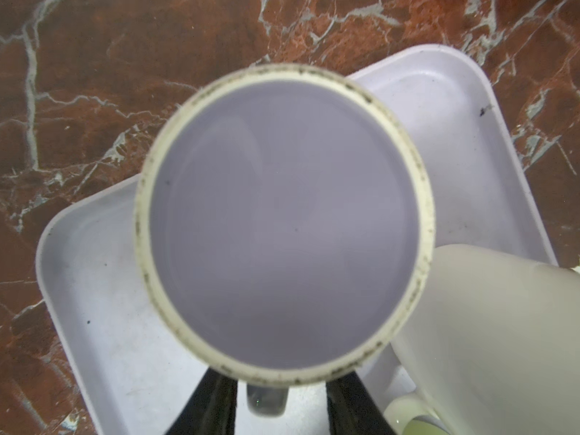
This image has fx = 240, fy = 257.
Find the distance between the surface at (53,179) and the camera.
15.0 centimetres
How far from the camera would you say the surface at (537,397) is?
6.7 centimetres
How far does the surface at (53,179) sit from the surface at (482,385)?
23.4 centimetres
